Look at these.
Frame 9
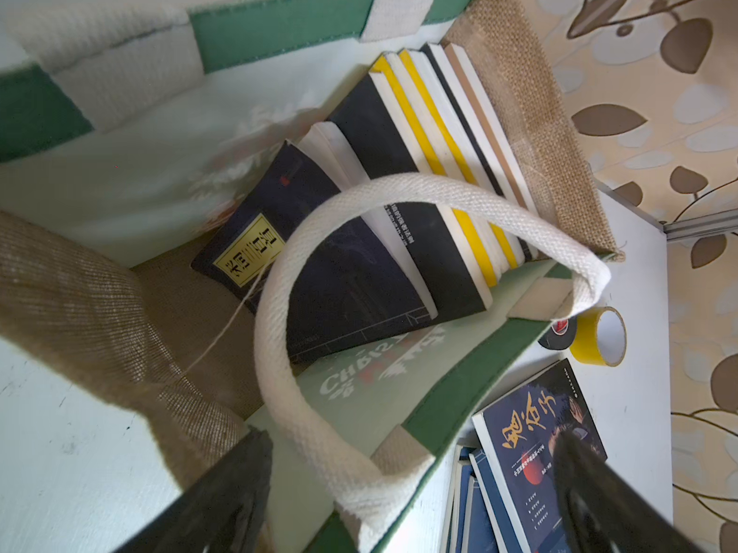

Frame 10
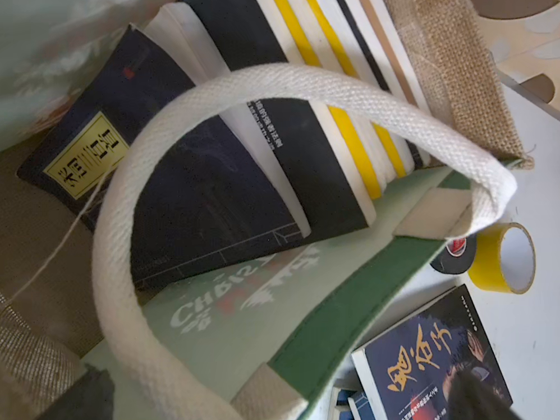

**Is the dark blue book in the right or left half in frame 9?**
Right.

